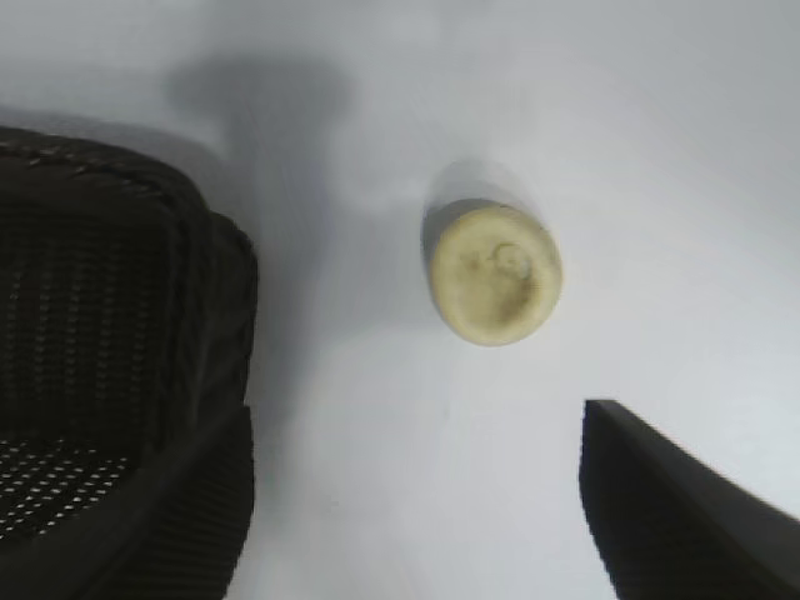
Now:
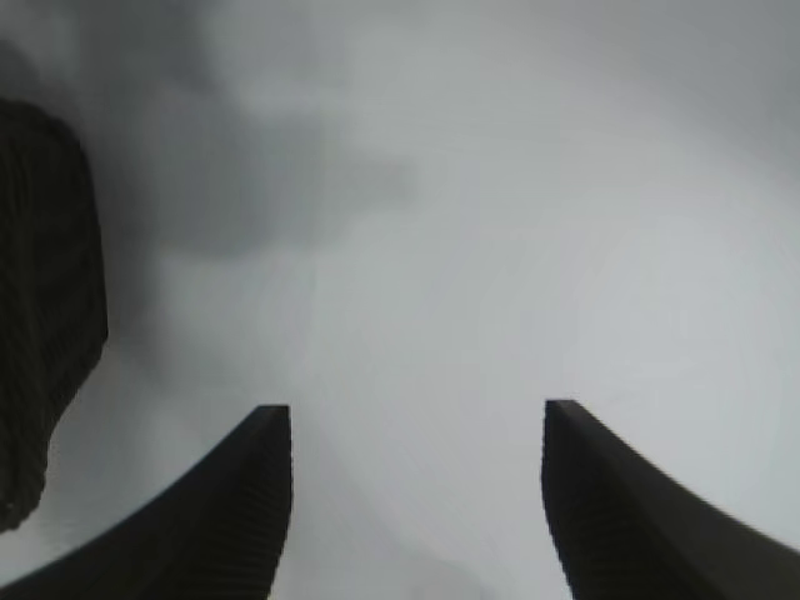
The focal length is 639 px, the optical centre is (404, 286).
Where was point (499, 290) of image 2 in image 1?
hidden
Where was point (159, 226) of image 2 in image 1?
[315, 320]
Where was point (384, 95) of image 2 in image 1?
[551, 226]
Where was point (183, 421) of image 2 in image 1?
[296, 519]
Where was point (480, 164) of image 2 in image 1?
[642, 304]
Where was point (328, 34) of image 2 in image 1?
[506, 166]
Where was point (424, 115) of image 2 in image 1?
[589, 249]
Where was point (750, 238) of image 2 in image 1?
out of view
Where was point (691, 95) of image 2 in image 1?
out of view
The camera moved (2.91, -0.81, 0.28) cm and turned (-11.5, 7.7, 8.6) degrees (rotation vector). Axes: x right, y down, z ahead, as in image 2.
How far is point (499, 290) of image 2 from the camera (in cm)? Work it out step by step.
Match in image 1: hidden, so can't triangulate
Depth ≈ 31.1 cm
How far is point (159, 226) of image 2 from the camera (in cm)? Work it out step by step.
Match in image 1: (315, 320)
Lens distortion: small
Without the rotation = (315, 320) rotated by (11.5, -7.7, -8.6) degrees = (221, 211)
Parallax in x = 221 - 159 = 62 px
Pixels from centre = 221 - 404 = -183 px
Depth = (focal length · move right - pixels from centre · move ahead) / parallax = (639 · 2.91 - (-183) · 0.28) / 62 = (1859.49 - (-51.24)) / 62 = 1910.73 / 62 = 30.8 cm
